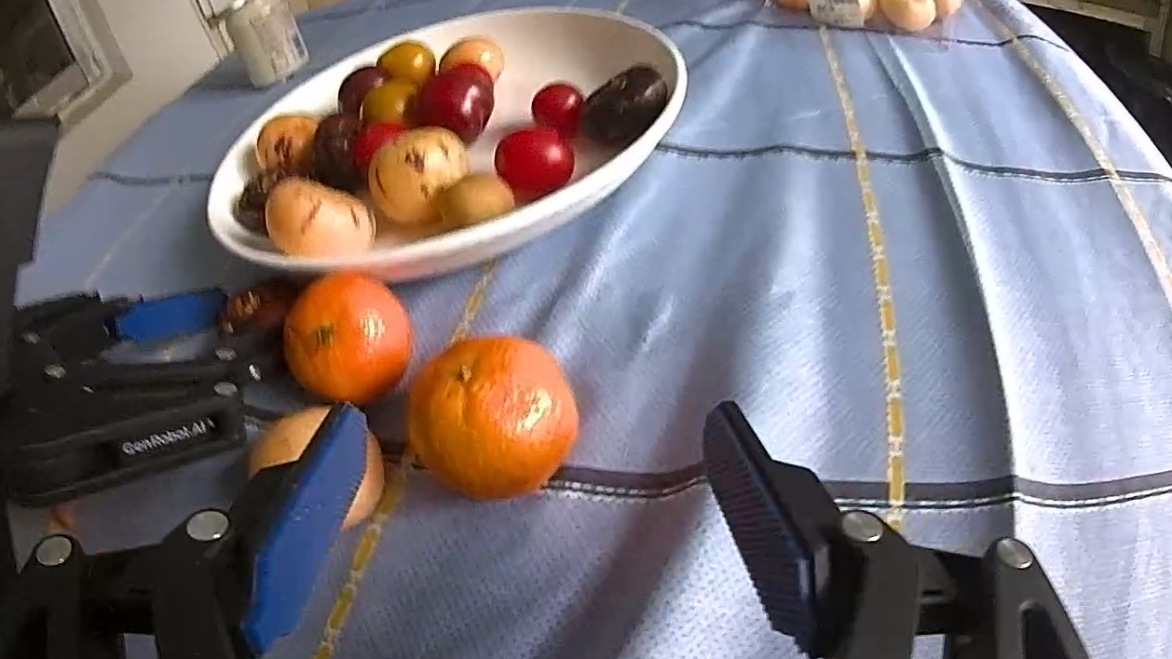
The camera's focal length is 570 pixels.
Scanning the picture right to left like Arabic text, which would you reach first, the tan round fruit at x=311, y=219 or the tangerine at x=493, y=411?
The tangerine.
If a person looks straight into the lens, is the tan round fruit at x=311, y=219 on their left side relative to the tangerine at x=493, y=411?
No.
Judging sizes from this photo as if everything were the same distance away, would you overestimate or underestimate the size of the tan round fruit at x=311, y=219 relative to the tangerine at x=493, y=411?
Underestimate.
